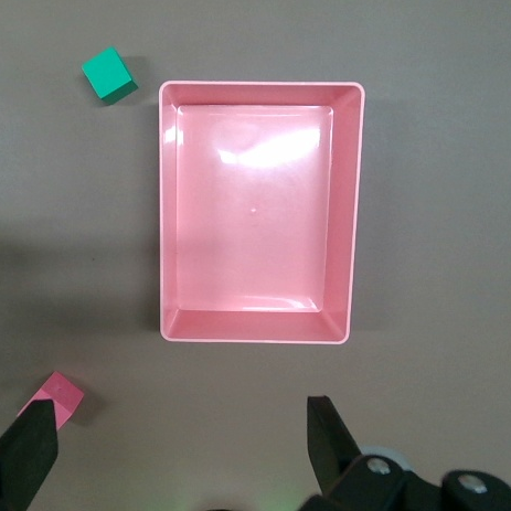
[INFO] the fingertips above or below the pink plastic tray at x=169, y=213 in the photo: below
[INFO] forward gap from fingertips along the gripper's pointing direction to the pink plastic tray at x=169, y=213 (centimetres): 42
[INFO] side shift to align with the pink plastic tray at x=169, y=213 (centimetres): left 4
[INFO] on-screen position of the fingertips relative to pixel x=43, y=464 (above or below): above
